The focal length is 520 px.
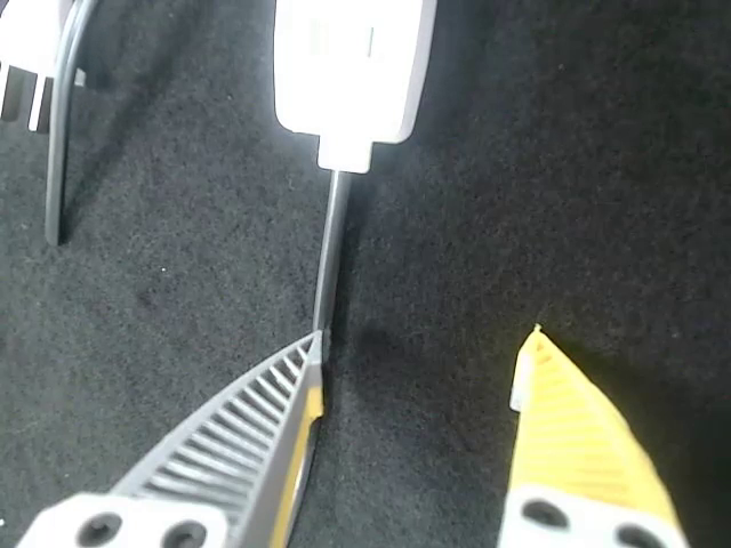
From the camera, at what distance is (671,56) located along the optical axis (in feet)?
0.344

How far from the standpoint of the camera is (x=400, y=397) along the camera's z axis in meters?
0.129

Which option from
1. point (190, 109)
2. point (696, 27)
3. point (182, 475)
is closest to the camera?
point (182, 475)

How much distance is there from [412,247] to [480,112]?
1.32 inches

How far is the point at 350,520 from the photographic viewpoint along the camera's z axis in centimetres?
13.7

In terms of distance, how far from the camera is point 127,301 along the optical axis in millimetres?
148

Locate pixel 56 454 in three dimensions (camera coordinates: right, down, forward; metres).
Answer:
(-0.092, 0.058, 0.162)

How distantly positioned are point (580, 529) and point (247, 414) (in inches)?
2.24

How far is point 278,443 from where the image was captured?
0.091 metres

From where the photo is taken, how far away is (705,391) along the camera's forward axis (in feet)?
0.362

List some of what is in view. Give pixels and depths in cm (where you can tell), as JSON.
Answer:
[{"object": "cable", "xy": [332, 240]}, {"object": "socket", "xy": [355, 58], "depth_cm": 10.5}]

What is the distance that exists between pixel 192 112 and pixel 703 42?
0.116 metres

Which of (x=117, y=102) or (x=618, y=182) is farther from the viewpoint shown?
(x=117, y=102)

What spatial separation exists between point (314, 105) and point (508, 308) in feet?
0.205

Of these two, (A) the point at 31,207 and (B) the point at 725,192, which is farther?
(A) the point at 31,207

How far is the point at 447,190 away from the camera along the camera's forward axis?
120 millimetres

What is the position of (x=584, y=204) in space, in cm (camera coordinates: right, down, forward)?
(5.0, -1.4, 11.2)

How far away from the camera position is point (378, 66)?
10.4cm
